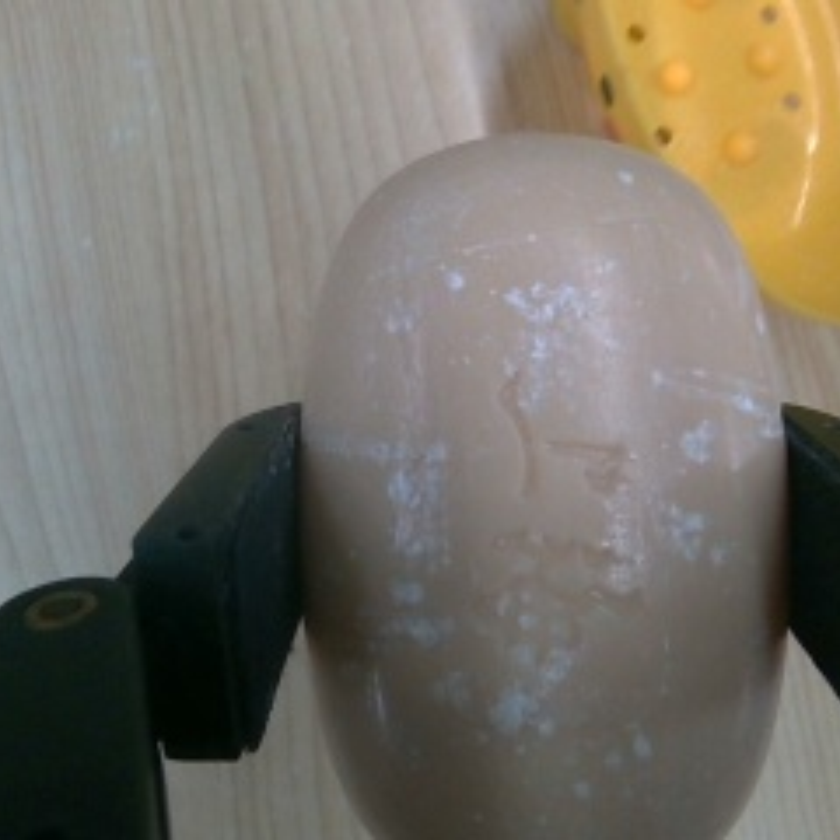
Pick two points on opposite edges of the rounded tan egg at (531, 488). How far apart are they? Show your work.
Real size ≈ 4.8 cm
Edges: (302, 488), (782, 488)
Size in pixels = 782 − 302 = 480 px
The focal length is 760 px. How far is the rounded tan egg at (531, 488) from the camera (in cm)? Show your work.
Distance = focal length × real size ÷ size in pixels = 760 × 4.8 ÷ 480 = 7.6 cm
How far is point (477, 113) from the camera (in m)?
0.19
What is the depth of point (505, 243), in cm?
7.2
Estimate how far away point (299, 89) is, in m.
0.18
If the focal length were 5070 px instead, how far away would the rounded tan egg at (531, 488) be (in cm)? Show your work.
Distance = focal length × real size ÷ size in pixels = 5070 × 4.8 ÷ 480 = 50.7 cm
